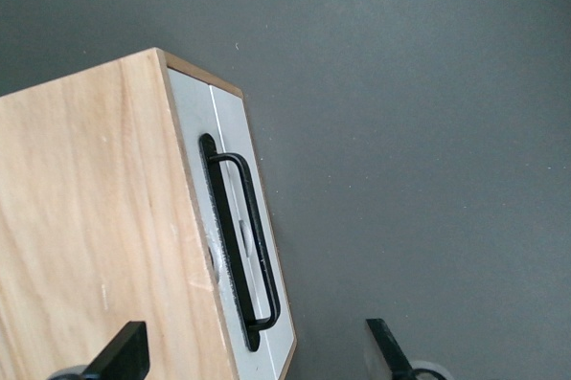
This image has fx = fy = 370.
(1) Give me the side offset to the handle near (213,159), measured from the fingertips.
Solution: Left 4.9cm.
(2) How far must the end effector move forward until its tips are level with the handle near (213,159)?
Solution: Around 17.0cm.
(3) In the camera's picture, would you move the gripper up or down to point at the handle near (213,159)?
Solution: Up.
